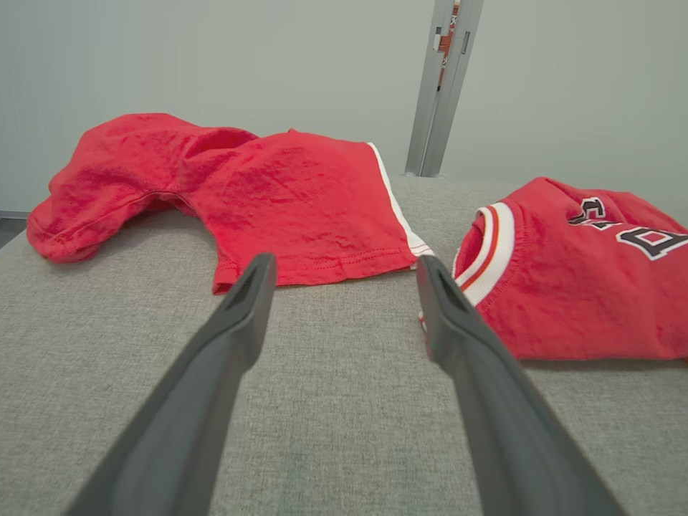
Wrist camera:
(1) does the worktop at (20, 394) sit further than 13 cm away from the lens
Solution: Yes
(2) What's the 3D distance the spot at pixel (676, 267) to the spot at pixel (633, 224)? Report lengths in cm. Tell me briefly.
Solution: Roughly 4.5 cm.
